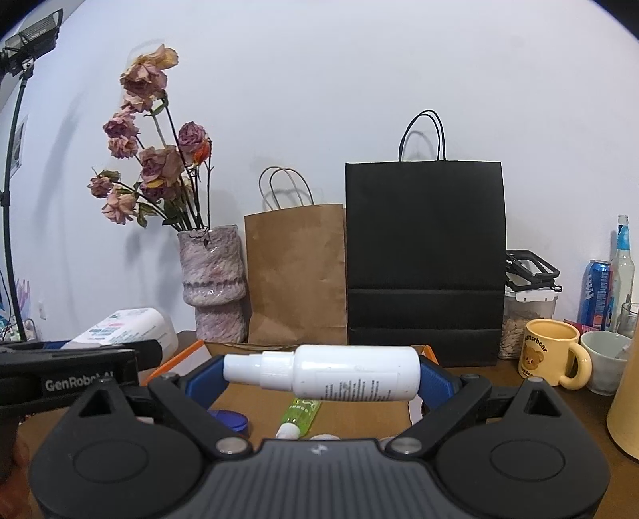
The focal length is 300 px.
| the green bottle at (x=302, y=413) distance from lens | 12 in |
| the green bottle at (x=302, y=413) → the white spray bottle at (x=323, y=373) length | 9 in |
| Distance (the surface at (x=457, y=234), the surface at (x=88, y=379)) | 18 in |
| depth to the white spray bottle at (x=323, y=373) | 5 in |
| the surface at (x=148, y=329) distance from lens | 7 in |
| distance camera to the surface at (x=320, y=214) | 20 in |
